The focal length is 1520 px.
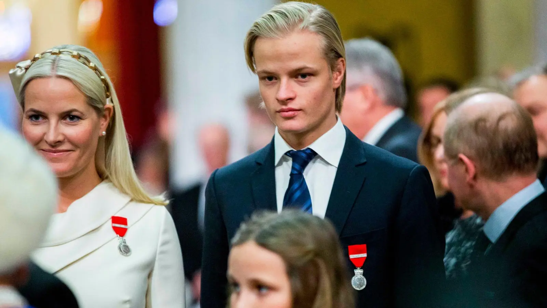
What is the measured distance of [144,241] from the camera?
5766mm

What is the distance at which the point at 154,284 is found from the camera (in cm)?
570

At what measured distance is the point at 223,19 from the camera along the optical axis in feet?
64.2

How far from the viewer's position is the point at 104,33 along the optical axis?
64.8ft

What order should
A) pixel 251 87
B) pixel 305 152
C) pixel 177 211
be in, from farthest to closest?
pixel 251 87 → pixel 177 211 → pixel 305 152

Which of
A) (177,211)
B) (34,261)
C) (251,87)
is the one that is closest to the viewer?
(34,261)

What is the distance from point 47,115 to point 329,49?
1.15m

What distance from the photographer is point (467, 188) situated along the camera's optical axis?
20.2 feet

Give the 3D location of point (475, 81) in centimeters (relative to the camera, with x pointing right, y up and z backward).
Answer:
(188, 68, -1417)

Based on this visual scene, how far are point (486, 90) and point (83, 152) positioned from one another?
264 centimetres

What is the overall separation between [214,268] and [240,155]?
13437 millimetres

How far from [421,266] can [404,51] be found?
13137 mm

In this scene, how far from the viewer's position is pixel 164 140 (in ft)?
51.6

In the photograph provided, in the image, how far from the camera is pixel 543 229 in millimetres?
5395

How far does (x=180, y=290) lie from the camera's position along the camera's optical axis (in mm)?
5758

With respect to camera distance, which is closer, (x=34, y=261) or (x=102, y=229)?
(x=34, y=261)

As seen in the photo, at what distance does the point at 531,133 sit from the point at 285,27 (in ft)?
4.79

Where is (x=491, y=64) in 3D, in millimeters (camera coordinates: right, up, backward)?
(2447, 1004, -17094)

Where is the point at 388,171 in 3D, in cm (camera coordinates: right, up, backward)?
(39, -6, -512)

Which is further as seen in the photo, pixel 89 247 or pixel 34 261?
pixel 89 247

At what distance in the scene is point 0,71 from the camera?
19516 mm

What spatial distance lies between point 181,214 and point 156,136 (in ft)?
12.2

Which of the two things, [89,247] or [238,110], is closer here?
[89,247]
